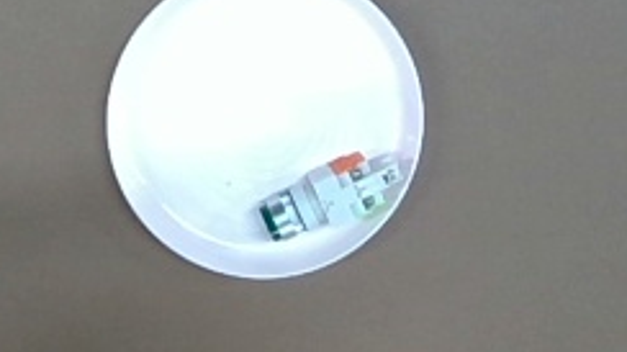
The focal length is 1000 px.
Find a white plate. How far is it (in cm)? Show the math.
Pixel: (265, 70)
Edges: (109, 122), (422, 122)
Span in pixels = 422 - 109 = 313 px
Actual span: about 18.4 cm
Depth = focal length * actual span / span in pixels = 1000 * 18.4 / 313 = 58.8 cm
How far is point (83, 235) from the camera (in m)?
0.616
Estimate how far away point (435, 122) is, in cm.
59.5
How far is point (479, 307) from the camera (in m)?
0.618
